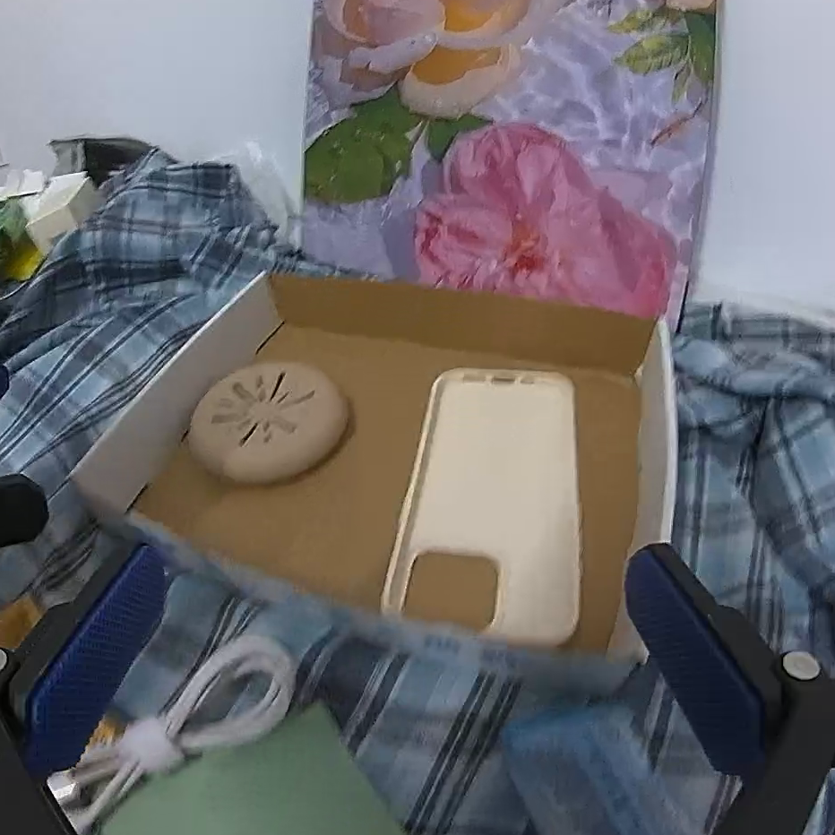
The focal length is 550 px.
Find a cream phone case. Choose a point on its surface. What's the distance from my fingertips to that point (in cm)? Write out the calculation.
Where the fingertips would meet: pixel (395, 538), depth ≈ 12.9 cm
Cream phone case: pixel (495, 496), depth ≈ 23.5 cm
Ahead = object depth − fingertip depth = 23.5 − 12.9 = 10.6 cm
Right of the fingertips ≈ 4.5 cm
Down from the fingertips ≈ 1.2 cm
Straight-line distance = √(ahead² + right² + down²) = √(10.6² + 4.5² + 1.2²) = 11.6 cm
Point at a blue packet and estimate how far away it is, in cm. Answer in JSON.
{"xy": [606, 800], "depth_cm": 10.8}
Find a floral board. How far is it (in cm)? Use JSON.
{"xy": [519, 92], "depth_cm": 30.4}
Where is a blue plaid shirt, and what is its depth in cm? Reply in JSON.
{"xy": [823, 469], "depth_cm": 18.5}
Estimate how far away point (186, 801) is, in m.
0.134
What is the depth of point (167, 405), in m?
0.273
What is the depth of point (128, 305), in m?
0.394
